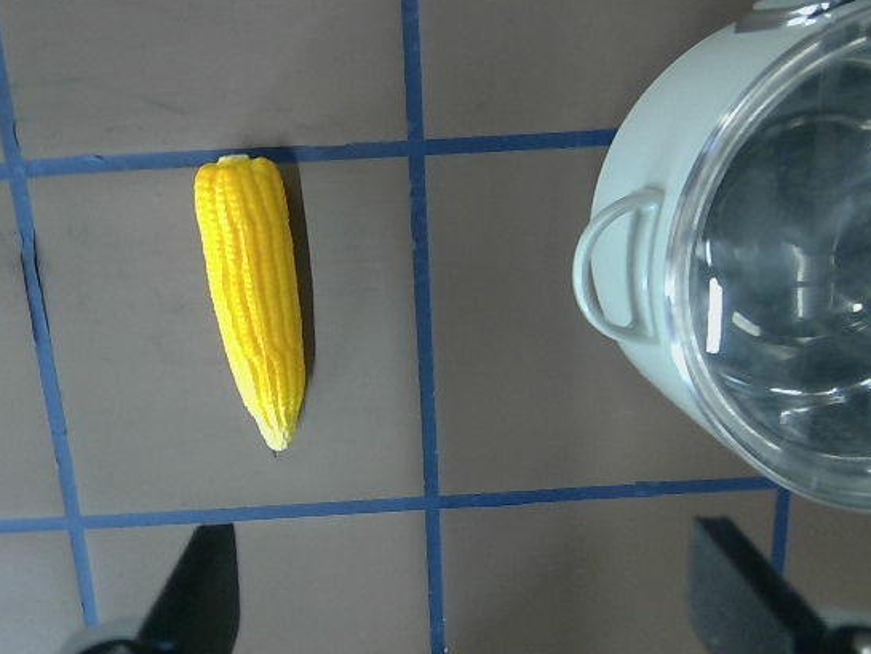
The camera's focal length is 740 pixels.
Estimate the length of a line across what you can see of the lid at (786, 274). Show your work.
Actual span ≈ 20.1 cm
Endpoints: (786, 55), (786, 483)
Apparent span = 483 - 55 = 428 px
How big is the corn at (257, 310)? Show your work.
Actual span ≈ 18.3 cm
Endpoints: (232, 155), (281, 449)
Apparent span = √((281 - 232)² + (449 - 155)²) = 298 px
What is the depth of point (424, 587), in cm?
51.5
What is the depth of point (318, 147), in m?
0.445
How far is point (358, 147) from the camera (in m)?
0.445
